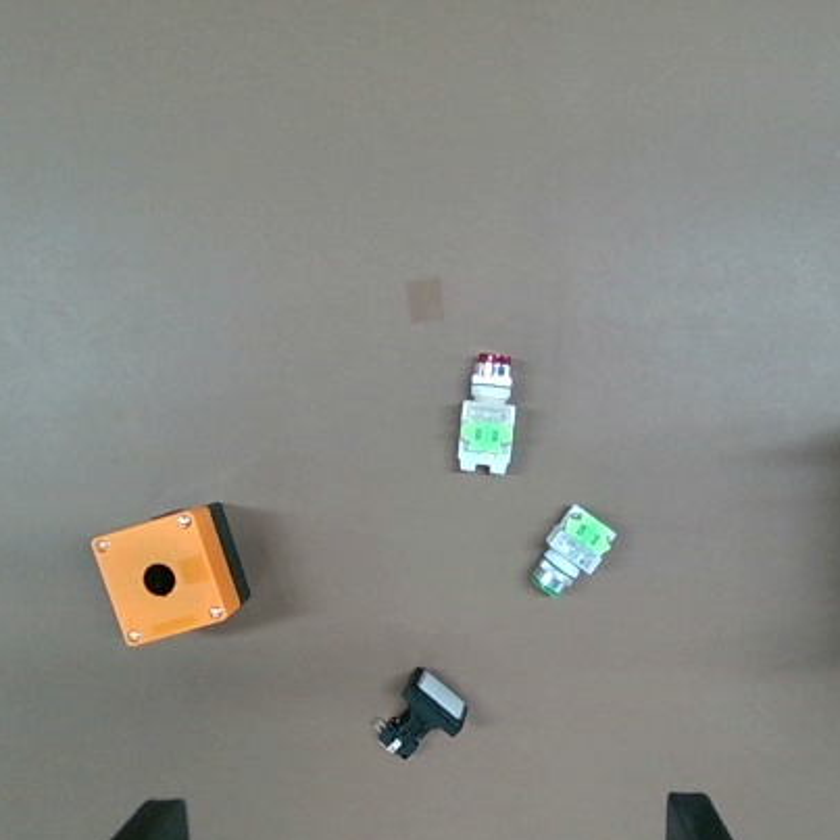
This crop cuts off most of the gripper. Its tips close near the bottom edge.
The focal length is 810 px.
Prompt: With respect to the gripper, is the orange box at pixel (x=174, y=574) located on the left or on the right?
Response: The side of the gripper that the orange box at pixel (x=174, y=574) is on is the left.

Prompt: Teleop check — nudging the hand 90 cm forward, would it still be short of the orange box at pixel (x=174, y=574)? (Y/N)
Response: N

